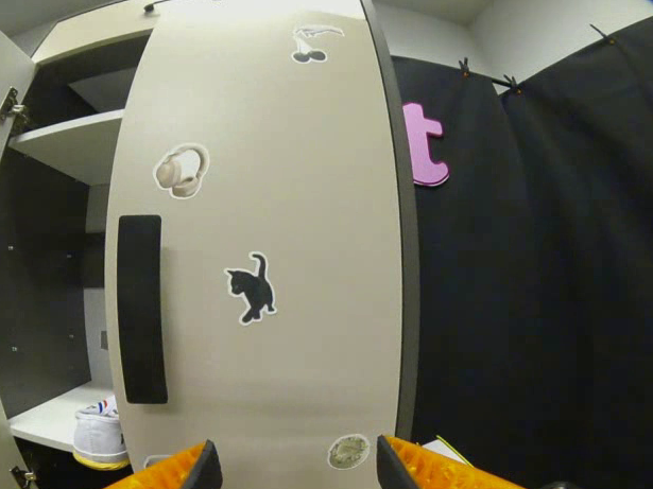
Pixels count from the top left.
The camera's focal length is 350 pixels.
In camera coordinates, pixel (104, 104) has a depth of 51.1 centimeters.
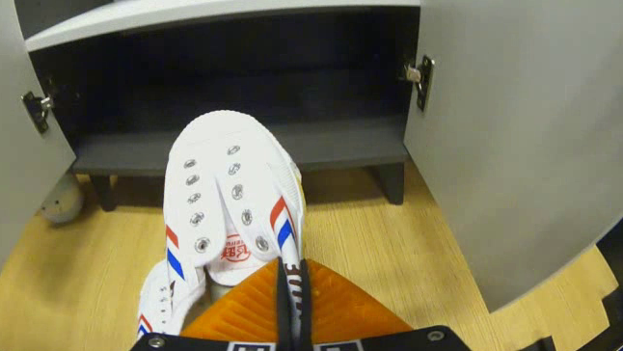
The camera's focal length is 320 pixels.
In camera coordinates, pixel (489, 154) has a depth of 20.5 centimeters.
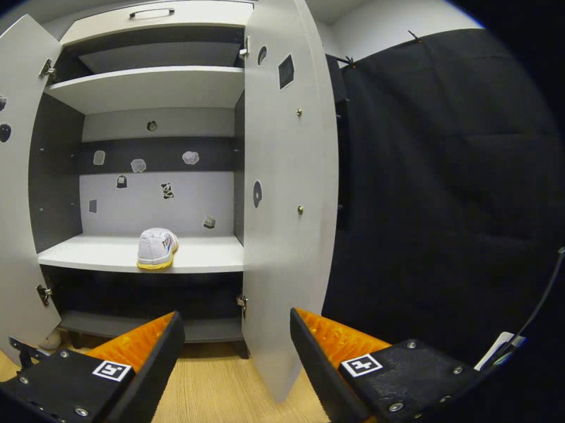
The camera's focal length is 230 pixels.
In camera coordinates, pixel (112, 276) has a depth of 55.4 centimeters.
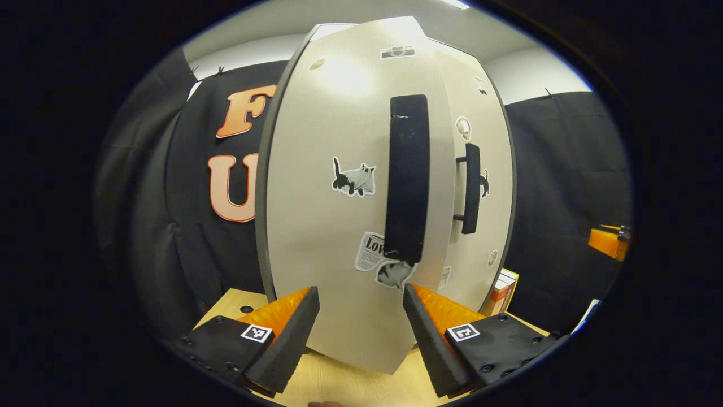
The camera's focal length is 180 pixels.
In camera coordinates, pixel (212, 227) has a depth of 63.0 centimeters.
